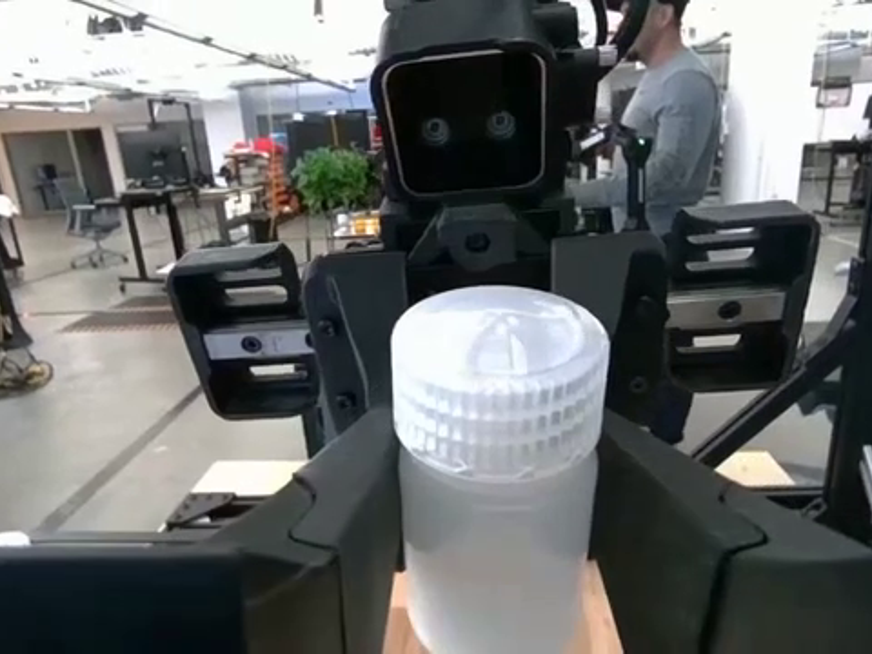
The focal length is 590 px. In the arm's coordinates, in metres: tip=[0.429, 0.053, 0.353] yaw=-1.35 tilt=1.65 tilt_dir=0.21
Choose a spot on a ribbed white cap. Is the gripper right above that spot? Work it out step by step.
Ribbed white cap: pixel (496, 371)
Going straight down, the gripper lands at: (501, 434)
Error right in the picture ≈ -0.002 m
Error up in the picture ≈ -0.025 m, after correcting for the viewing angle (in raw pixels, the point is above the landing spot)
Picture right, in the arm's axes = (cos(yaw), sin(yaw)) = (cos(-1.35), sin(-1.35)) = (0.219, -0.976)
Picture up, in the arm's axes = (-sin(yaw), cos(yaw)) = (0.976, 0.219)
Move = error right * picture right + error up * picture up = -0.002 * (0.219, -0.976) + (-0.025) * (0.976, 0.219) = (-0.025, -0.004) m
New position = tip + move = (0.429, 0.053) + (-0.025, -0.004) = (0.404, 0.049) m
Distance to move = sqrt((-0.025)^2 + (-0.004)^2) = 0.025 m
Lined up (within 0.02 m)? 0.025 >= 0.02, so no
